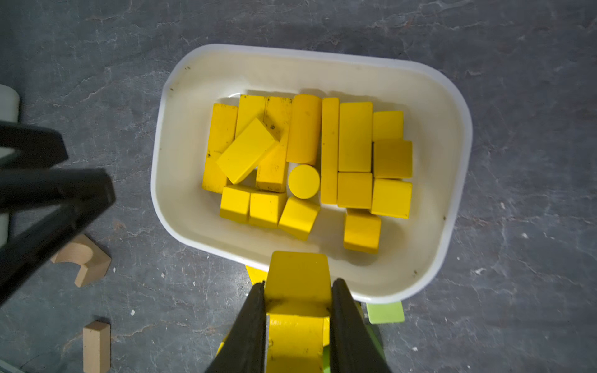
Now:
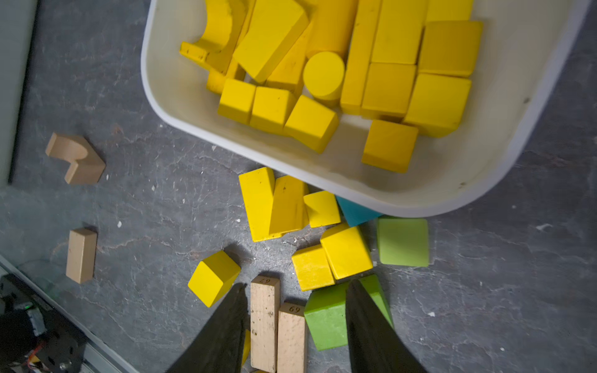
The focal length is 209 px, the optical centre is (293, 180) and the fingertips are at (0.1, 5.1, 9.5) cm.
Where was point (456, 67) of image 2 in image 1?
[400, 174]
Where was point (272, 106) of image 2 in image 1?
[266, 208]
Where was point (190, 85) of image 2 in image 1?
[189, 190]
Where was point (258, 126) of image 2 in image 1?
[256, 224]
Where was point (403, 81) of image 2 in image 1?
[364, 184]
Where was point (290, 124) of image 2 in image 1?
[283, 222]
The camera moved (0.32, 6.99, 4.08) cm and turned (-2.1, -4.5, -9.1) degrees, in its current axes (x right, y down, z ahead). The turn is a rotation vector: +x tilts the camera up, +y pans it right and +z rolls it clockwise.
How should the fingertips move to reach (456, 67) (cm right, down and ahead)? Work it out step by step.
Same point in image 1: (400, 174)
Lens distortion: small
Without the rotation = (400, 174) rotated by (2.1, 4.5, 9.1) degrees = (422, 185)
Parallax in y = 185 - 67 = 118 px
Pixels from centre = 185 - 180 = 5 px
Depth = (focal length * move down - pixels from centre * move ahead) / parallax = (209 * 6.99 - 5 * 4.08) / 118 = (1460.91 - 20.4) / 118 = 1440.51 / 118 = 12.2 cm
Right of the camera ≈ 9.5 cm
Down from the camera ≈ -6.1 cm
Offset = (right, down, depth) - fingertips = (9.5, -6.1, 12.2) - (0.1, 5.1, 9.5) = (9.4, -11.2, 2.7) cm
Between the fingers? no
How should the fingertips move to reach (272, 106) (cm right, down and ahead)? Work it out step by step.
Same point in image 1: (266, 208)
Lens distortion: small, but non-square pixels can throw off triangulation
Estimated depth ≈ 16.6 cm
Right of the camera ≈ -1.6 cm
Down from the camera ≈ -5.4 cm
Offset = (right, down, depth) - fingertips = (-1.6, -5.4, 16.6) - (0.1, 5.1, 9.5) = (-1.7, -10.5, 7.1) cm
Between the fingers? no
